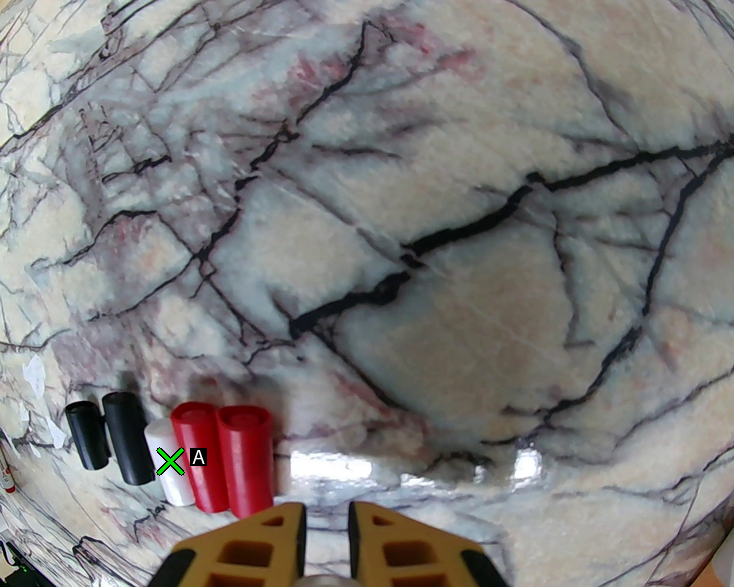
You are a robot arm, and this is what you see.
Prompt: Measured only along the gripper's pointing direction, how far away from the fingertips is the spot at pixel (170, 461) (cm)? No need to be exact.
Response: 2 cm.

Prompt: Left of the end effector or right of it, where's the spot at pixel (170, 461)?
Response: Left.

